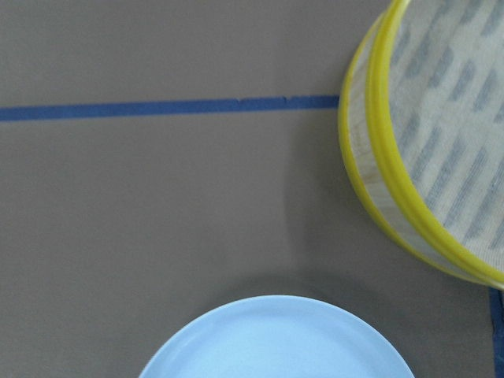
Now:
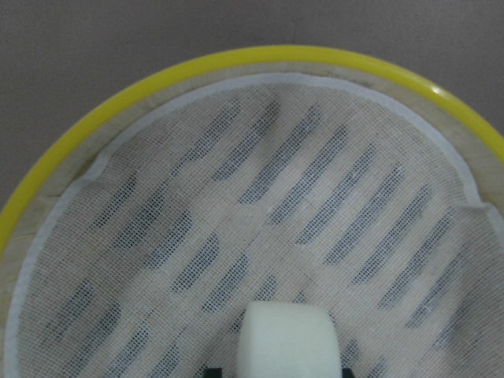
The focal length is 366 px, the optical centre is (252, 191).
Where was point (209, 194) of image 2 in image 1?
[462, 28]
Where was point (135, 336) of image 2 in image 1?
[434, 131]
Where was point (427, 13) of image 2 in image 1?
out of view
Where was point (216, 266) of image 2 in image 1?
[477, 76]
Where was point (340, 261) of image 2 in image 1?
out of view
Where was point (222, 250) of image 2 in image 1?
[478, 65]
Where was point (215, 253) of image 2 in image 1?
[474, 67]
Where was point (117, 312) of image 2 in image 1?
[419, 116]
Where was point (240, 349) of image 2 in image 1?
out of view
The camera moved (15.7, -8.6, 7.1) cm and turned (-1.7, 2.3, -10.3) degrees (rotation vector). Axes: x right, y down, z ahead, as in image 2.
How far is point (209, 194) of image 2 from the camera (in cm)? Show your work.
In image 1: (462, 28)
Lens distortion: small
Corrected for the turn = (462, 28) rotated by (1.7, -2.3, 10.3) degrees = (471, 58)
Parallax in x = 471 - 209 = 262 px
Pixels from centre = 471 - 252 = 219 px
Depth = (focal length * move right - pixels from centre * move ahead) / parallax = (366 * 15.7 - 219 * 7.1) / 262 = (5746.2 - 1554.9) / 262 = 4191.3 / 262 = 16.0 cm
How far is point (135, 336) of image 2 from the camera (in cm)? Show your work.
In image 1: (434, 131)
Lens distortion: small
Corrected for the turn = (434, 131) rotated by (1.7, -2.3, 10.3) degrees = (425, 153)
Parallax in x = 425 - 135 = 290 px
Pixels from centre = 425 - 252 = 173 px
Depth = (focal length * move right - pixels from centre * move ahead) / parallax = (366 * 15.7 - 173 * 7.1) / 290 = (5746.2 - 1228.3) / 290 = 4517.9 / 290 = 15.6 cm
